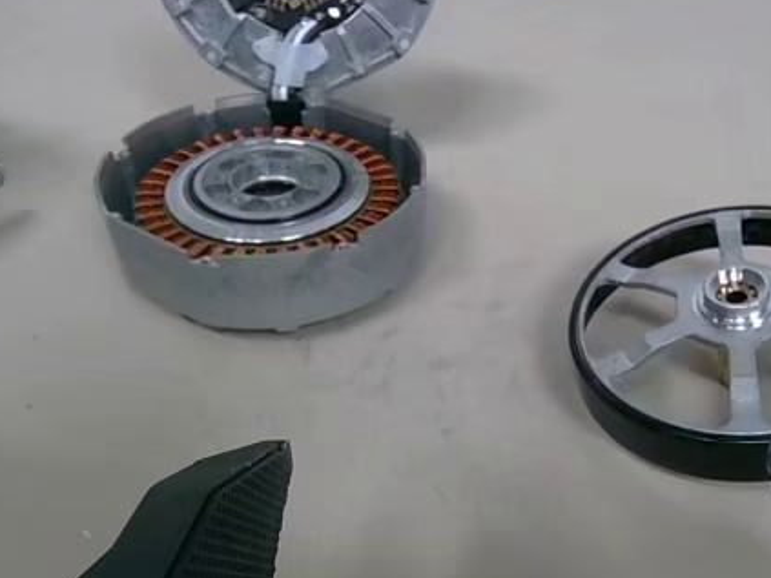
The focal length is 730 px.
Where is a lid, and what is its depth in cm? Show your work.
Location: (287, 19)
Edge pixels: (179, 23), (423, 23)
Span in pixels = 423 - 179 = 244 px
Actual span ≈ 7.9 cm
Distance = focal length × actual span / span in pixels = 730 × 7.9 / 244 = 23.6 cm
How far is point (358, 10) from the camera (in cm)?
23.8
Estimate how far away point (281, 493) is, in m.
0.10
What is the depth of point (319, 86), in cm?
24.3
